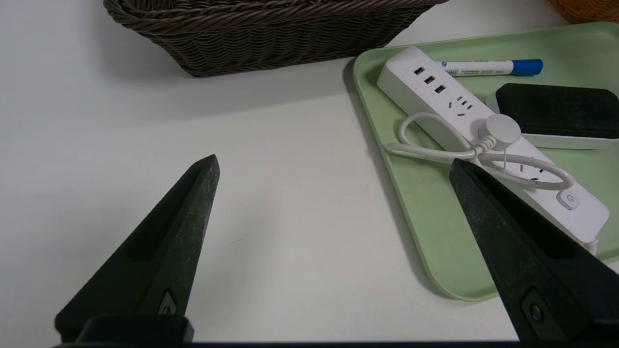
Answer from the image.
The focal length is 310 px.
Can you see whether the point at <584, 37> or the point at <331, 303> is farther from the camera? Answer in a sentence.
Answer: Of the two, the point at <584, 37> and the point at <331, 303>, the farther is the point at <584, 37>.
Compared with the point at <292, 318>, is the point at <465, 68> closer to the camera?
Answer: no
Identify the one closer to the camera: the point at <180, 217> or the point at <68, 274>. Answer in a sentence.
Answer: Of the point at <180, 217> and the point at <68, 274>, nearest the camera position is the point at <180, 217>.
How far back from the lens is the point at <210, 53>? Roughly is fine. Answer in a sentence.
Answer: Looking through the camera, the point at <210, 53> is about 11 inches away.
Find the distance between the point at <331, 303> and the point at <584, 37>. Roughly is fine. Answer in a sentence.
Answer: The point at <331, 303> and the point at <584, 37> are 18 inches apart.
